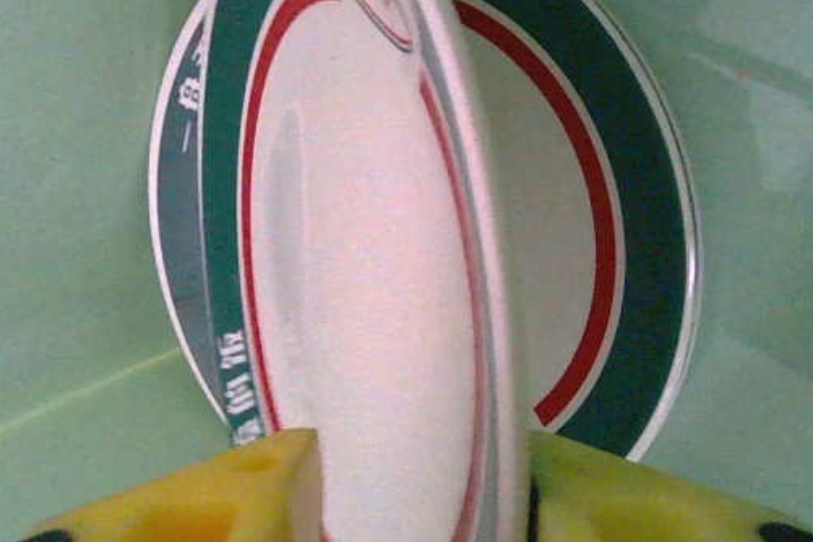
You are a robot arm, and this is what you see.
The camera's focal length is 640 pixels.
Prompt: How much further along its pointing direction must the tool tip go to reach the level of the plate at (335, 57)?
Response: Close to 53 mm.

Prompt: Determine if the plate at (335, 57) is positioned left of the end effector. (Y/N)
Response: Y

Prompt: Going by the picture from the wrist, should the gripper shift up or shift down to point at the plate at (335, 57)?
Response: Head up to aim at the plate at (335, 57).

